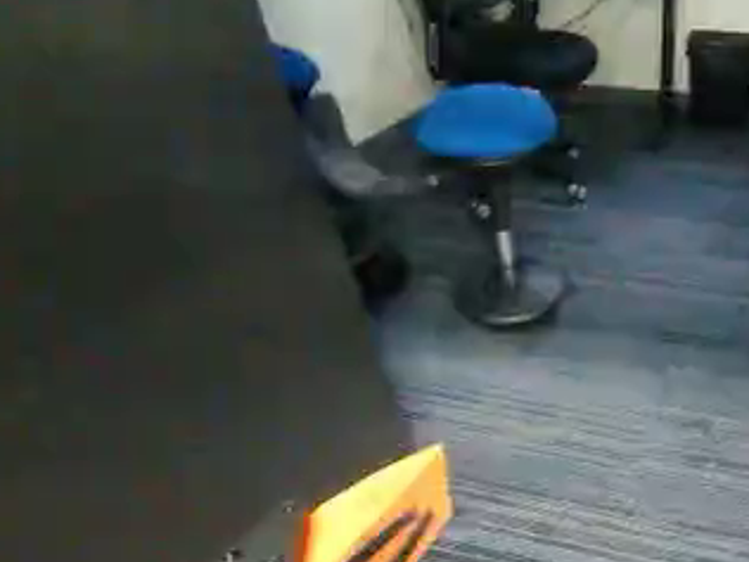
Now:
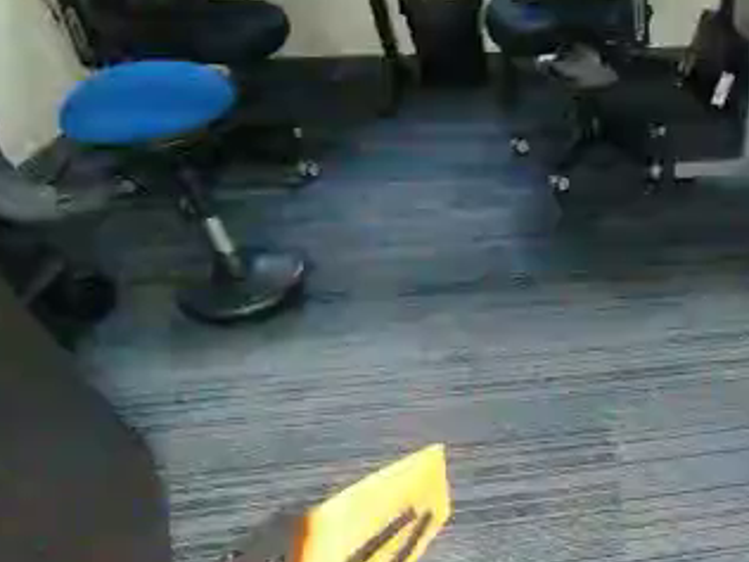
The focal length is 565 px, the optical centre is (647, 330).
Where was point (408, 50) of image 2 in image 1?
[683, 90]
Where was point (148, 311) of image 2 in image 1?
[429, 300]
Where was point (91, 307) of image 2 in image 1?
[387, 284]
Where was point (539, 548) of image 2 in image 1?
out of view
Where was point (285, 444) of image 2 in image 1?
[518, 467]
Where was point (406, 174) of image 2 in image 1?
[663, 211]
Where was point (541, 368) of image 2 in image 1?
out of view
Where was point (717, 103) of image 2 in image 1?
out of view
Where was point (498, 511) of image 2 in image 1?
out of view
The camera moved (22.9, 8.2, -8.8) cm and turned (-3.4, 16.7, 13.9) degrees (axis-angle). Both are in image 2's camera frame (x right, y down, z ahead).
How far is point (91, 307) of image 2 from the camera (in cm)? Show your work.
Match in image 1: (387, 284)
Lens distortion: too large to triangulate
Depth by eye ≈ 145.3 cm
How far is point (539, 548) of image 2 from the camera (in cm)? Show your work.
Match in image 1: out of view, so can't triangulate
Depth by eye ≈ 104.2 cm
